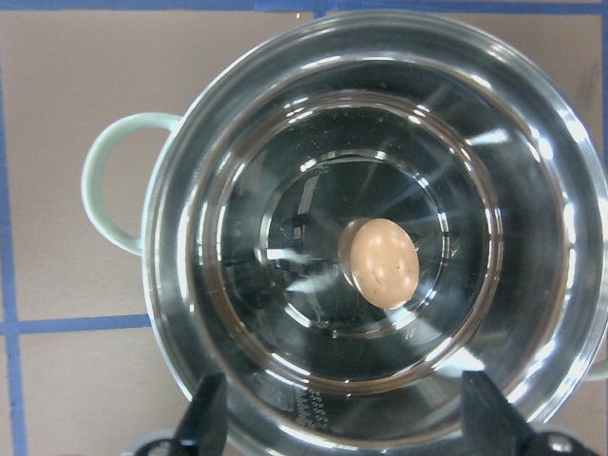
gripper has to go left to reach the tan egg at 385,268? no
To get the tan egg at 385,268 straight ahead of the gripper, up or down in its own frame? up
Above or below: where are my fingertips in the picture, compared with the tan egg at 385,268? below
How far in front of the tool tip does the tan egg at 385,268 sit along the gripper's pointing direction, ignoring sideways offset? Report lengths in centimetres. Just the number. 10.0
